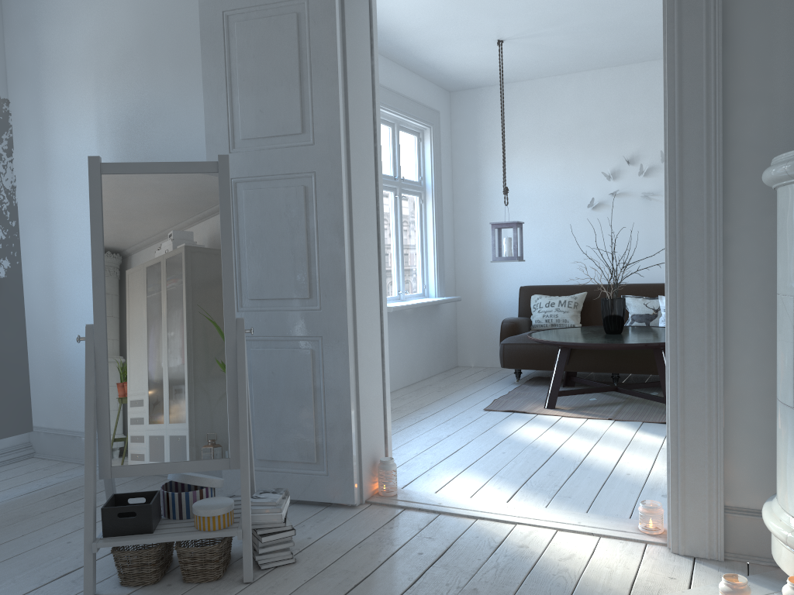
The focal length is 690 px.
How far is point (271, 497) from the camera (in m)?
2.545
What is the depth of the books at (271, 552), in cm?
255.2
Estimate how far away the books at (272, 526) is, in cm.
254.8
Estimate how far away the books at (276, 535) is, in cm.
254.2
